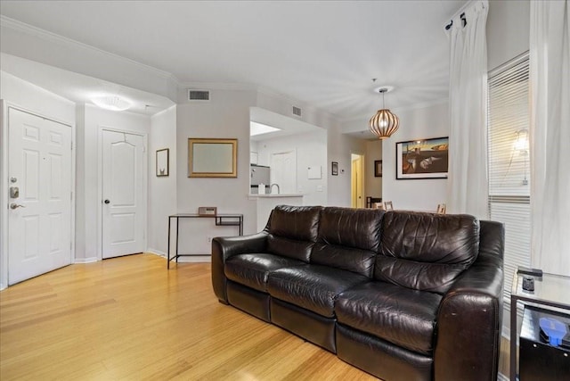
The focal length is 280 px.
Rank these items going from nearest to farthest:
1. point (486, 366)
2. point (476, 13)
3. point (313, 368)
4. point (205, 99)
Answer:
point (486, 366)
point (313, 368)
point (476, 13)
point (205, 99)

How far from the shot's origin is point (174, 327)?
227cm

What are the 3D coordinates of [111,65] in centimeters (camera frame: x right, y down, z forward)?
(-215, -154, 341)

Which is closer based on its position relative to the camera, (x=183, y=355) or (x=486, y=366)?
(x=486, y=366)

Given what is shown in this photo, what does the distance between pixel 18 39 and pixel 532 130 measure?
4501mm

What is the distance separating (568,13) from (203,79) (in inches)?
154

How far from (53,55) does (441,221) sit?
4.14 m

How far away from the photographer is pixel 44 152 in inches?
144

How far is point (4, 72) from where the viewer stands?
10.1 ft

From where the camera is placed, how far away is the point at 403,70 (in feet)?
12.7

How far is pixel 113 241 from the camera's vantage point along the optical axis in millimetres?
4523

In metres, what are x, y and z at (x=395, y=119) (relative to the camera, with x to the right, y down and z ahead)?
(1.73, -1.11, 4.30)

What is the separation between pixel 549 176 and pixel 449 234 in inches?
25.5

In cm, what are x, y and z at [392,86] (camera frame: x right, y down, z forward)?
(173, -168, 445)

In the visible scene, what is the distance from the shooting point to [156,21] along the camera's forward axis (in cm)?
273

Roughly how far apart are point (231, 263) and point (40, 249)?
9.40ft

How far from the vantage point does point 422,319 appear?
145 cm

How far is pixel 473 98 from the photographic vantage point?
7.74ft

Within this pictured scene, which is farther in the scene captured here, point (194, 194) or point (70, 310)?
point (194, 194)

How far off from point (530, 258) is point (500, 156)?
34.2 inches

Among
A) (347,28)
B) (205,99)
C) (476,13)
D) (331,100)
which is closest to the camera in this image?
(476,13)

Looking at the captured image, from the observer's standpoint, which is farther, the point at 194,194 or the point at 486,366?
the point at 194,194

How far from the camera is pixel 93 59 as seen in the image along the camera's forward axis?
326 cm
